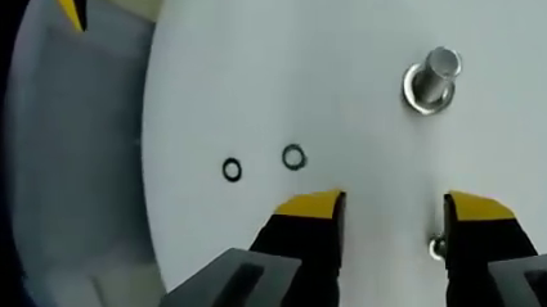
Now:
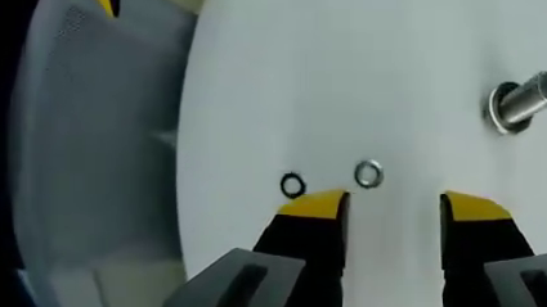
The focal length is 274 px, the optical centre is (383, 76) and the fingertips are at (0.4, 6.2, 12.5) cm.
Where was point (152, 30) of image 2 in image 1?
[117, 40]
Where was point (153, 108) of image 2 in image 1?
[125, 113]
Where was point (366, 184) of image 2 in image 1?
[291, 166]
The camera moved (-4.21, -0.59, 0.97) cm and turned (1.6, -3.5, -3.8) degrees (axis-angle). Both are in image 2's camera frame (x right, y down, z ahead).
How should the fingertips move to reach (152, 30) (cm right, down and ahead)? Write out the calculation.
In image 1: (117, 40)
Lens distortion: too large to triangulate
Depth ≈ 18.0 cm
Right of the camera ≈ -21.0 cm
Down from the camera ≈ -4.2 cm
From the fingertips = (right, down, depth) - fingertips = (-21.0, -4.2, 18.0) - (0.4, 6.2, 12.5) = (-21.4, -10.4, 5.5) cm
Between the fingers? no
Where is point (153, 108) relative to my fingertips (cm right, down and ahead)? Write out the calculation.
In image 1: (125, 113)
Lens distortion: too large to triangulate
Depth ≈ 17.6 cm
Right of the camera ≈ -20.2 cm
Down from the camera ≈ 2.8 cm
From the fingertips = (right, down, depth) - fingertips = (-20.2, 2.8, 17.6) - (0.4, 6.2, 12.5) = (-20.6, -3.4, 5.1) cm
Between the fingers? no
